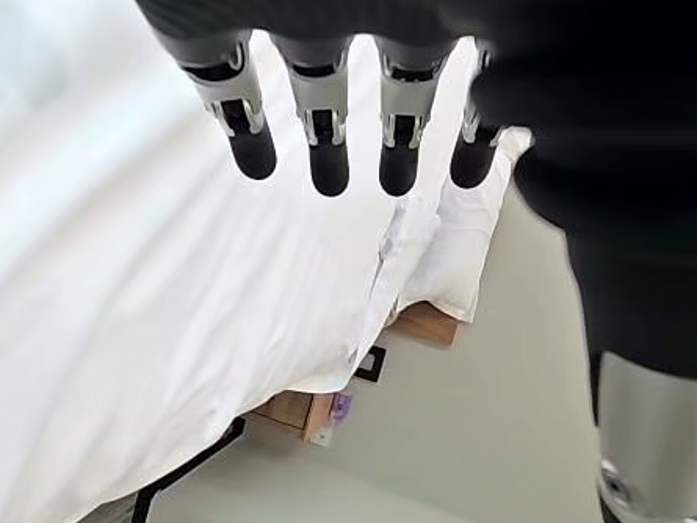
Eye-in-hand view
The picture puts the point at (436, 30) at a depth of 101 millimetres.
The picture puts the point at (444, 321) at a depth of 1814 millimetres.
The picture puts the point at (649, 346) at a depth of 84 millimetres.
The picture puts the point at (567, 113) at a depth of 70 millimetres.
The picture puts the point at (517, 420) at a depth of 1760 millimetres.
